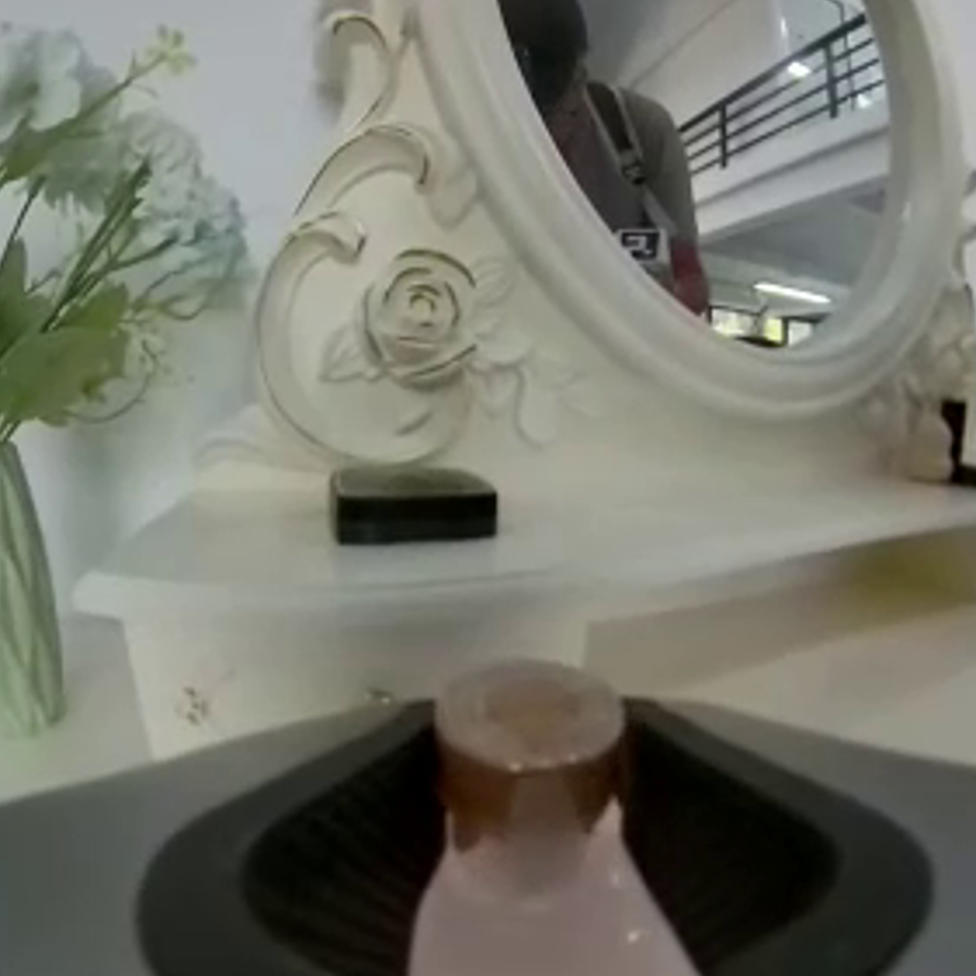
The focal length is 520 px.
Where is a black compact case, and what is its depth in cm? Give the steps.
Pixel: (415, 508)
Endpoints: (331, 503), (498, 503)
Size in the image = 498 - 331 = 167 px
Actual size ≈ 6.5 cm
Depth = focal length * actual size / size in the image = 520 * 6.5 / 167 = 20.2 cm
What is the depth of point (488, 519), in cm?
21.1
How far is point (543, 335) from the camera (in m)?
0.286
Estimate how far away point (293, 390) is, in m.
0.239
